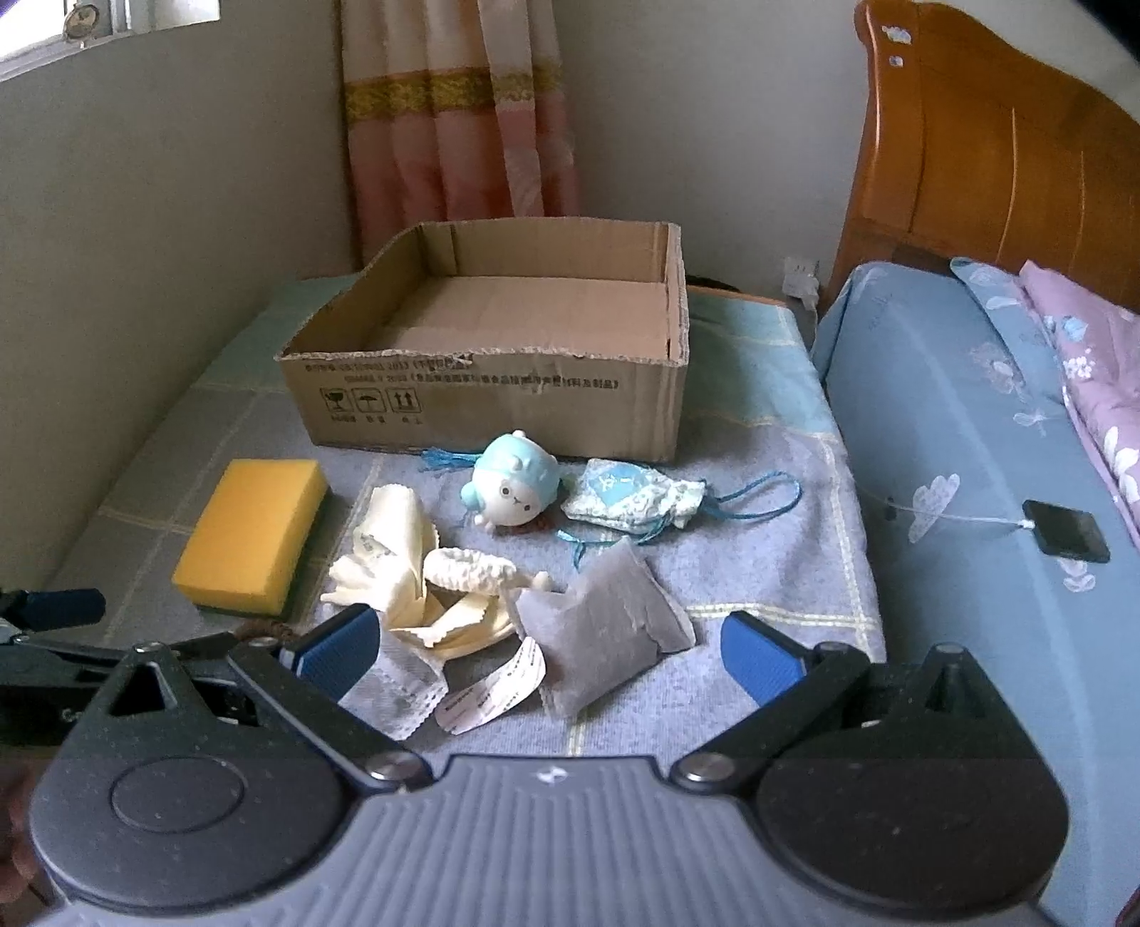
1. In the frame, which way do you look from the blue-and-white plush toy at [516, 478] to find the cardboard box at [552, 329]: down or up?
up
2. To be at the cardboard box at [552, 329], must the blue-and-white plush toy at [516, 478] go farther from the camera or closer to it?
farther
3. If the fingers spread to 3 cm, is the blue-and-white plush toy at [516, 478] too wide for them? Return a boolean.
true
